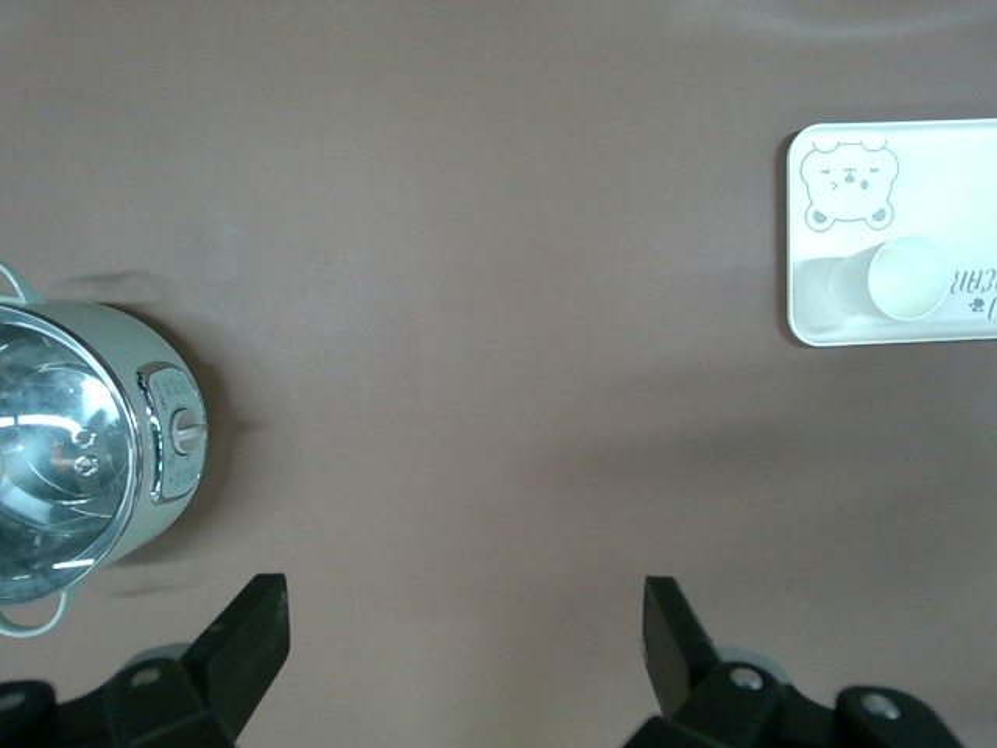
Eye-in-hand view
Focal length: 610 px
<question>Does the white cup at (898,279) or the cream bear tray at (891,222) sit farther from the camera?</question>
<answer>Probably the cream bear tray.</answer>
